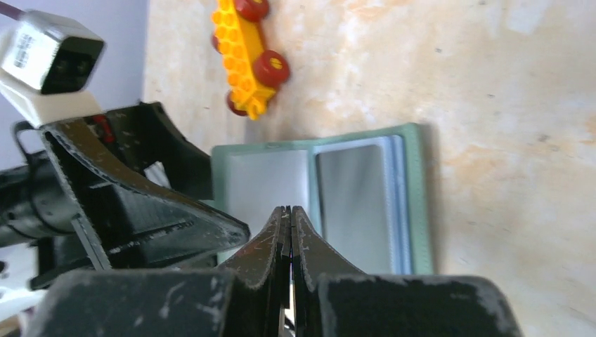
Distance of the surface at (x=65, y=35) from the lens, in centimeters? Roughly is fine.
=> roughly 17 cm
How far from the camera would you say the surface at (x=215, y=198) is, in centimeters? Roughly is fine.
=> roughly 25 cm
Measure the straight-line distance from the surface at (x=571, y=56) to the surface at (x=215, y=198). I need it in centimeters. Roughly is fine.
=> roughly 23 cm
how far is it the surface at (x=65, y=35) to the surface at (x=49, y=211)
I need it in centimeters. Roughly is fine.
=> roughly 11 cm
